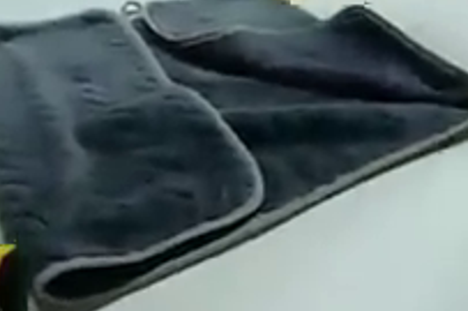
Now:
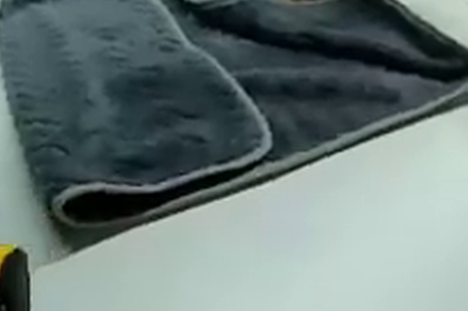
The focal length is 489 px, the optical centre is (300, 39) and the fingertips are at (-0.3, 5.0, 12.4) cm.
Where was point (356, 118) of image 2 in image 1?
[356, 157]
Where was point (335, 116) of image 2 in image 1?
[333, 156]
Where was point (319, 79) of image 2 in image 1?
[315, 112]
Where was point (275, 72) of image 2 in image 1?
[265, 110]
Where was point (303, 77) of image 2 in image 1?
[297, 111]
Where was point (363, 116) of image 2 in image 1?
[363, 154]
